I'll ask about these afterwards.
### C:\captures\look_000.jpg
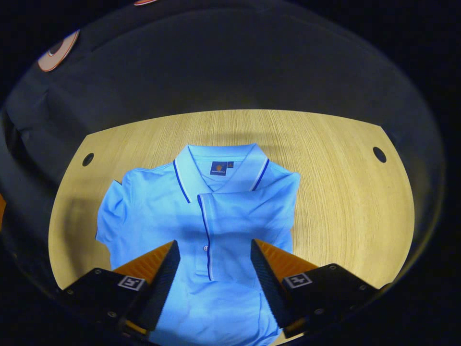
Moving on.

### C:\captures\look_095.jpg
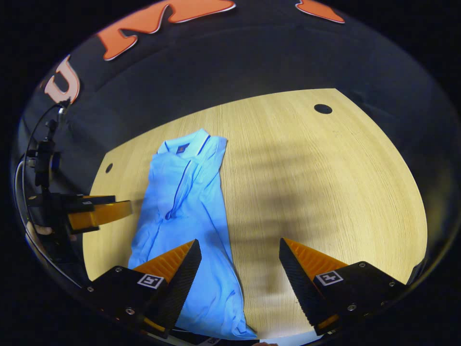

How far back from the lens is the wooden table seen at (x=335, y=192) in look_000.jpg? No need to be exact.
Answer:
24cm.
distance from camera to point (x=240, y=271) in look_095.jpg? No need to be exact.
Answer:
20cm.
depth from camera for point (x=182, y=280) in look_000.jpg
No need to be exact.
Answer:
17cm.
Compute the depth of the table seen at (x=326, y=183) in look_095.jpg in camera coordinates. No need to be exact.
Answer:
24cm.
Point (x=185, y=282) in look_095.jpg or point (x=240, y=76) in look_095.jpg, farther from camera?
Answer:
Point (x=240, y=76) in look_095.jpg.
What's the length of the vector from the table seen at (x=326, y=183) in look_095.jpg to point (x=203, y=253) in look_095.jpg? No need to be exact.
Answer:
26cm.
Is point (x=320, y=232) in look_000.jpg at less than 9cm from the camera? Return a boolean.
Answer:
False
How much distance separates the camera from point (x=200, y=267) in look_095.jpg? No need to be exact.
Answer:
22cm.
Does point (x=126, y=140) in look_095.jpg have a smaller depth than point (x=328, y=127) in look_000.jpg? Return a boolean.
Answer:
False
